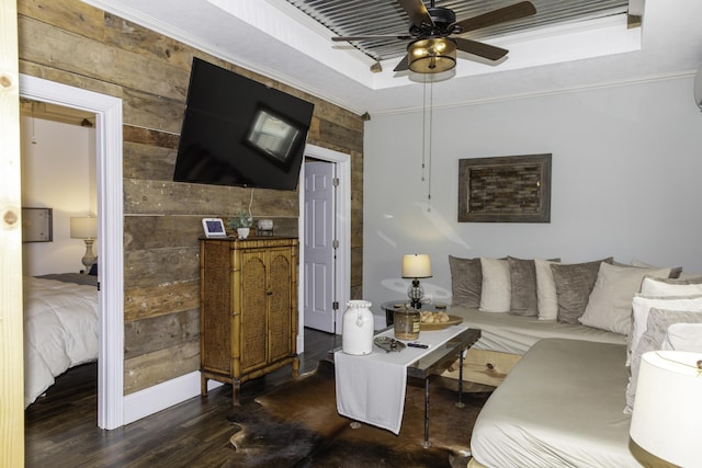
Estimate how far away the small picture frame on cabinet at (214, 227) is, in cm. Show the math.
Opposite edges: (202, 228), (225, 228)
True span ≈ 17.0 cm
Apparent span = 225 - 202 = 23 px
Focal length ≈ 470 px
Depth = focal length · true span / apparent span = 470 · 17.0 / 23 = 347.4 cm
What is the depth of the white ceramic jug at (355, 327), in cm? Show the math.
Opposite edges: (358, 299), (358, 355)
True span ≈ 31.2 cm
Apparent span = 355 - 299 = 56 px
Depth = focal length · true span / apparent span = 470 · 31.2 / 56 = 261.9 cm
